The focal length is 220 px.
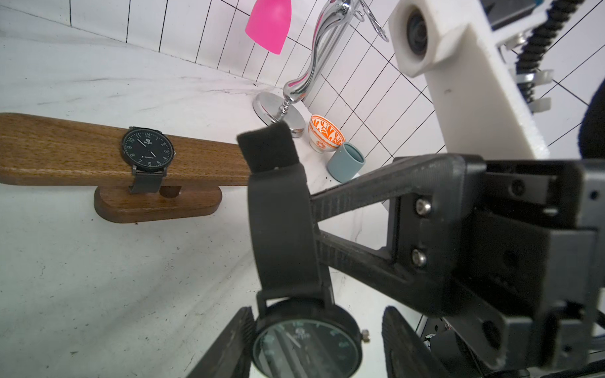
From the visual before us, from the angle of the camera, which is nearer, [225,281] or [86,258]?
[86,258]

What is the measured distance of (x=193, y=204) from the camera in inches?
11.10

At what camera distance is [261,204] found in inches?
3.06

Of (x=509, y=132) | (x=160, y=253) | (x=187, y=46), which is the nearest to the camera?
(x=509, y=132)

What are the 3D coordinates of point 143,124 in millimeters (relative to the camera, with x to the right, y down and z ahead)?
(-233, -90, 341)

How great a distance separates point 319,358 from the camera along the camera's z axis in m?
0.075

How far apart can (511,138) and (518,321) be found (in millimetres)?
68

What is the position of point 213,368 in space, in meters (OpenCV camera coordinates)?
(-0.025, 0.048, 0.064)

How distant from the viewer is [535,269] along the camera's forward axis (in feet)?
0.216

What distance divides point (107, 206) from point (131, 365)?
0.136 metres

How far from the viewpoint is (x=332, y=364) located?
75 mm

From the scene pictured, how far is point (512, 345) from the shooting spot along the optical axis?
0.224 feet

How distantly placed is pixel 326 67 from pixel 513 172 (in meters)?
0.809

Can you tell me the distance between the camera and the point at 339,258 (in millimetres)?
102

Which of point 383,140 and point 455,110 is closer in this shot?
point 455,110

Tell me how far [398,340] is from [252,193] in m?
0.068

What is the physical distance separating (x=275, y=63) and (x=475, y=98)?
2.321ft

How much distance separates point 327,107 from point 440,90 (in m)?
0.723

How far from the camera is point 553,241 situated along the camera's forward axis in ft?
0.202

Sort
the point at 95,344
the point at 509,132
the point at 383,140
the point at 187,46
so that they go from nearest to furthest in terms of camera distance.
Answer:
the point at 509,132 → the point at 95,344 → the point at 187,46 → the point at 383,140

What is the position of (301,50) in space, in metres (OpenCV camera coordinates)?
(0.000, -0.423, 0.727)

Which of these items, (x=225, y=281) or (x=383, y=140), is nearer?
(x=225, y=281)

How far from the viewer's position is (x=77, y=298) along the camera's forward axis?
0.193 metres
